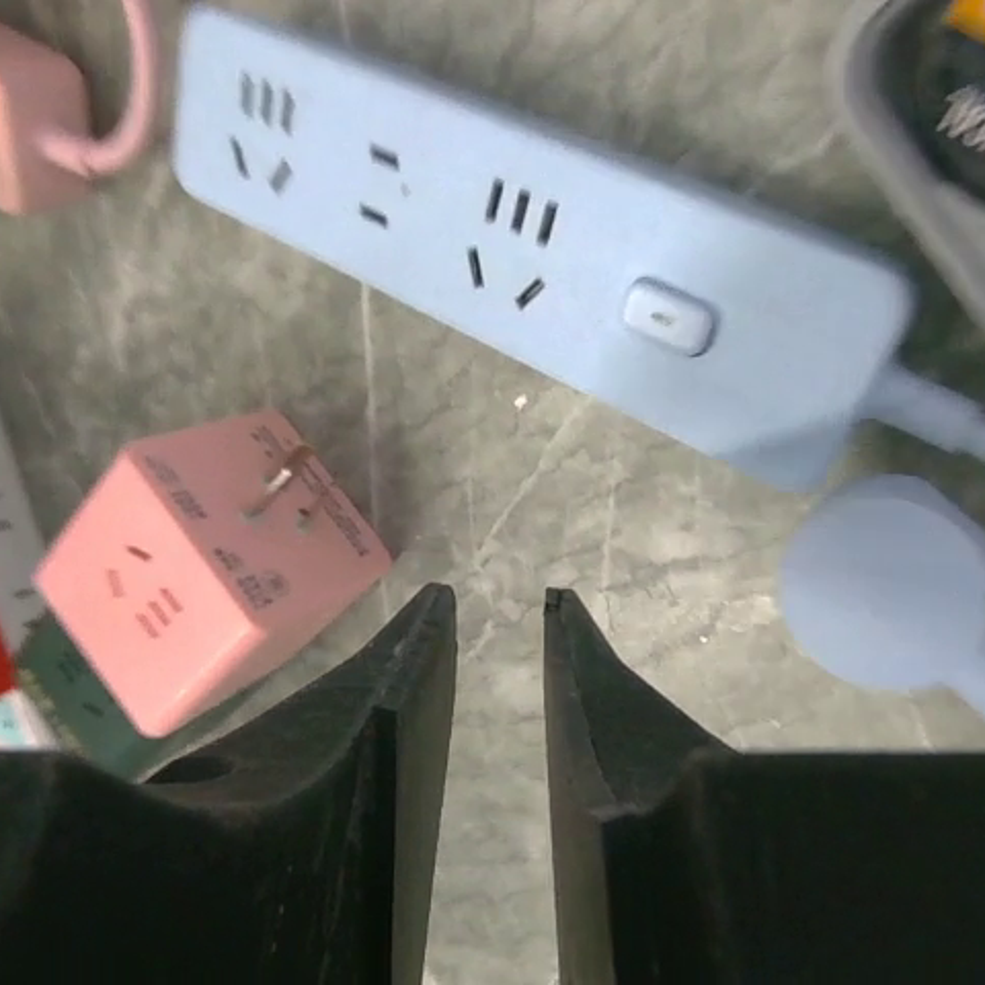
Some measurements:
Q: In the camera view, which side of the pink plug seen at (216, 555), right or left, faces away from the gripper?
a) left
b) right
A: a
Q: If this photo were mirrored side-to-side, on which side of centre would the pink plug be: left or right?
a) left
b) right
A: b
